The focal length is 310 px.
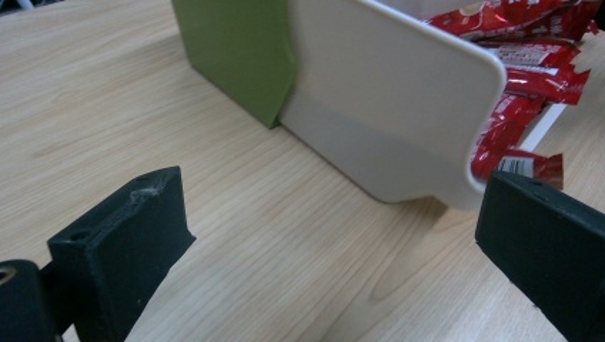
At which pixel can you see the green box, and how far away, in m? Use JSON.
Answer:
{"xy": [236, 49], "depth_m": 0.208}

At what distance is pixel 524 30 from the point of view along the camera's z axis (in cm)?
17.5

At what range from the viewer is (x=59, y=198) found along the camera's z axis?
0.20 meters

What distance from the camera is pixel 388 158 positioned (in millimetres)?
165

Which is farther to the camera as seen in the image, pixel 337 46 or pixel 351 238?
pixel 351 238

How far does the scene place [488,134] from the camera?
0.13 metres

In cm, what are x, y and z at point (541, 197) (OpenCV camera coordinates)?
(4.9, 0.6, 6.3)

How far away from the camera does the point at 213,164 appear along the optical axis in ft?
0.71

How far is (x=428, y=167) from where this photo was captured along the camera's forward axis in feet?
0.48

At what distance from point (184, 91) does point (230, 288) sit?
17.7 cm

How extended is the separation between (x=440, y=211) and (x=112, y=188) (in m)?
0.21

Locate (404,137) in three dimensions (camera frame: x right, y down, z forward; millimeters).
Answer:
(49, -16, 147)

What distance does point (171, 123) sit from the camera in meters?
0.24

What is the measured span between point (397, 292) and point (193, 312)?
10.5 cm

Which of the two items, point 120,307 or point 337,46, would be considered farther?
point 337,46

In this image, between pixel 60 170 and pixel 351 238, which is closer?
pixel 351 238

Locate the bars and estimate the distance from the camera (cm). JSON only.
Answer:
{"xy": [527, 70], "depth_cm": 15.1}

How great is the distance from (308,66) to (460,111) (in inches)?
3.35

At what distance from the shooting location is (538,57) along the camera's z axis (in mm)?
163
